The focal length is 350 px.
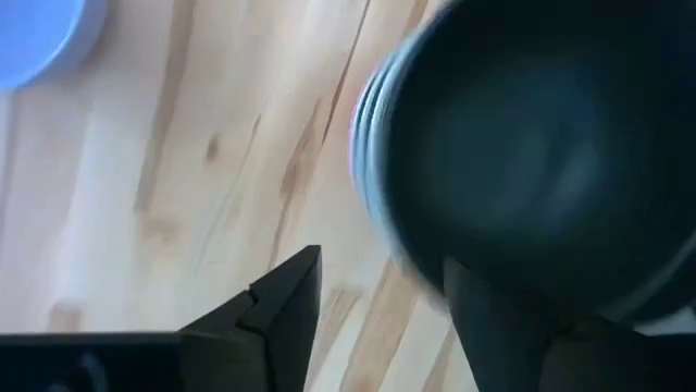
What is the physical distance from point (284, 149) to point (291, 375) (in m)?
0.235

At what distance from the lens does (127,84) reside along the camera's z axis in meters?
0.266

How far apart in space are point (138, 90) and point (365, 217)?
0.207 m

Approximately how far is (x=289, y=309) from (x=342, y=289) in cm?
26.3

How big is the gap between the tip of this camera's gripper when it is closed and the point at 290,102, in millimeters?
209

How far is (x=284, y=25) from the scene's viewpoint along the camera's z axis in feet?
0.890

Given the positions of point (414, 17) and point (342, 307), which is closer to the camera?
point (414, 17)

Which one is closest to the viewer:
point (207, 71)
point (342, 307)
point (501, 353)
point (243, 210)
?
point (501, 353)

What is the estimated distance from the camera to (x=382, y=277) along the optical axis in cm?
32.9

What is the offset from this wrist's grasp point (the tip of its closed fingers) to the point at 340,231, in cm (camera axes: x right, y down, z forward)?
(-1.9, 0.9, 20.4)

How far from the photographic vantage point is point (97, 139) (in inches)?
10.71

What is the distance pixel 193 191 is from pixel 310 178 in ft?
0.320

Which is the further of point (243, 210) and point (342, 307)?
point (342, 307)

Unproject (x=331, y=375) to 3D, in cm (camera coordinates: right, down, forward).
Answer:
(-2.0, 17.3, 34.6)

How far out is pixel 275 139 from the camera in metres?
0.290

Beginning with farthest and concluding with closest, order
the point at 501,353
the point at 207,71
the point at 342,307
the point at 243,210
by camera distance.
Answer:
the point at 342,307, the point at 243,210, the point at 207,71, the point at 501,353

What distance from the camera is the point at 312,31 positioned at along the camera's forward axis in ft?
0.901

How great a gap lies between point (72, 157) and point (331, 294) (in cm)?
23.9

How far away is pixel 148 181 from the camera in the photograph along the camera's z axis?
11.18 inches

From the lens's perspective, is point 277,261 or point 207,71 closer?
point 207,71

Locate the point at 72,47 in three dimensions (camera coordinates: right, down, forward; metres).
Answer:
(-0.158, -0.086, 0.197)

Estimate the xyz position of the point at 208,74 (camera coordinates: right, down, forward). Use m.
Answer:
(-0.111, -0.097, 0.272)

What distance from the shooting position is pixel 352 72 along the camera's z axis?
0.285 m

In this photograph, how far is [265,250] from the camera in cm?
31.0

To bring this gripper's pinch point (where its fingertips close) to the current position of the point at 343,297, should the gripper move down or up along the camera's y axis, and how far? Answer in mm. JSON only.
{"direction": "down", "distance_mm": 72}

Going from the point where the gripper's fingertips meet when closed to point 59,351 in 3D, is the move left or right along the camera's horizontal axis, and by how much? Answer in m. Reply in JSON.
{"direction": "left", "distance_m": 0.039}

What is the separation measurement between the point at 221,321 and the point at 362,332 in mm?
300
